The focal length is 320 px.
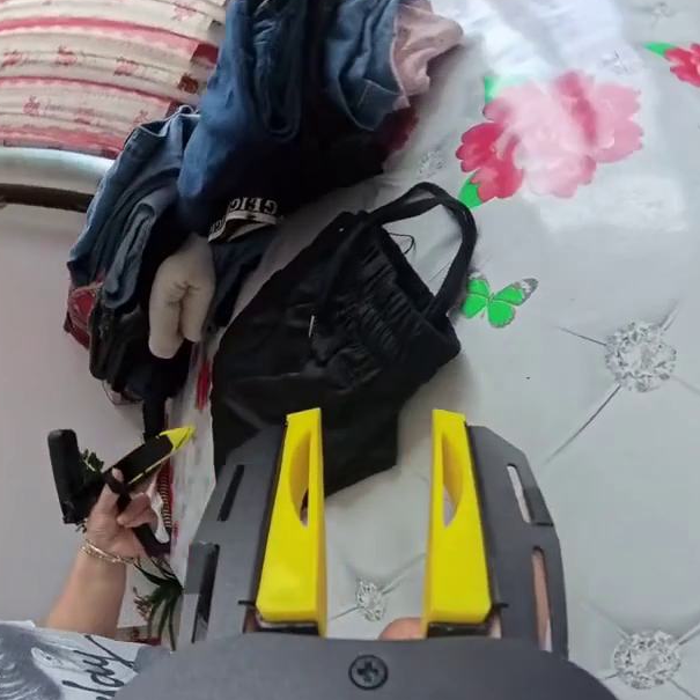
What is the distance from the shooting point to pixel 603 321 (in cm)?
12.7

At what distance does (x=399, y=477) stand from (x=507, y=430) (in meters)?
0.079

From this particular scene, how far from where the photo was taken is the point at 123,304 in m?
0.520

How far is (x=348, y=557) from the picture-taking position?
21.1 cm

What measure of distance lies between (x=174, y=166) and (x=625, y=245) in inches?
19.82

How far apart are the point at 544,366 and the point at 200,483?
2.139 feet

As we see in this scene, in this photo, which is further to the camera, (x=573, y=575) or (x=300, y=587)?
(x=573, y=575)

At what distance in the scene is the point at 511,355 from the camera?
16.1 centimetres

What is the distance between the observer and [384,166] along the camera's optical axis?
0.300 m

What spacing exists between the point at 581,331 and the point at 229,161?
0.293m

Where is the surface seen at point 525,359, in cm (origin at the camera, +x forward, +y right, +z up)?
(15.4, 9.0, -0.2)

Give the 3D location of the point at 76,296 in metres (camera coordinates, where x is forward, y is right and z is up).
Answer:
(1.160, -1.204, 0.301)

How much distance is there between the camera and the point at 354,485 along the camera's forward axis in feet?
0.742

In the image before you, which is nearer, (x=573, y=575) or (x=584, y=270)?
(x=573, y=575)

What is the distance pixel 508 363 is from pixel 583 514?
3.33 inches

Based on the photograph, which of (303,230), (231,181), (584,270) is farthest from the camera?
(303,230)

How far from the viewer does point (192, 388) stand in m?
0.775

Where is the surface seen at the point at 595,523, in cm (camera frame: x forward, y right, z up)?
(10.3, 10.9, -7.0)

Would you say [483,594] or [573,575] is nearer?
[483,594]

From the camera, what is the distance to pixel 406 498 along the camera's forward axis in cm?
18.7

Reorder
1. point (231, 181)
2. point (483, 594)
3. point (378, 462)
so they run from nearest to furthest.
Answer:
point (483, 594)
point (378, 462)
point (231, 181)

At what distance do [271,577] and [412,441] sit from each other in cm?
15.2

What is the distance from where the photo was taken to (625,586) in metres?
0.081
